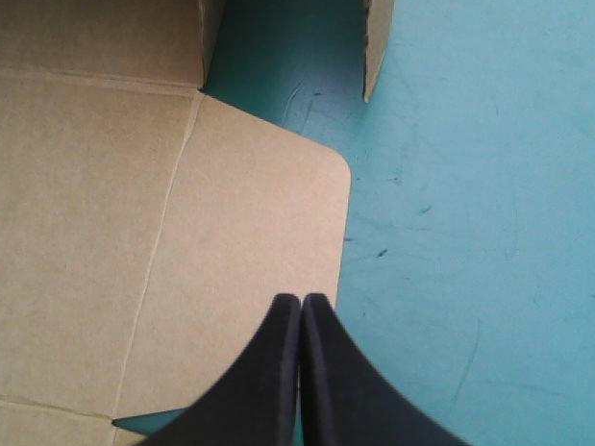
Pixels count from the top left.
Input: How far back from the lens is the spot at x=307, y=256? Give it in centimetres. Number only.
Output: 24.6
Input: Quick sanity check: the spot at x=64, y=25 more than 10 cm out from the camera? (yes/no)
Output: yes
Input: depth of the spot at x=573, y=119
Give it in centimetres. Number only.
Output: 26.3
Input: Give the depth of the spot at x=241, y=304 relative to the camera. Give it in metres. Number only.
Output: 0.240
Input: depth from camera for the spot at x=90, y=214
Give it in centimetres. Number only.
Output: 25.7
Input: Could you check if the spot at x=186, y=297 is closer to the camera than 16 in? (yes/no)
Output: yes
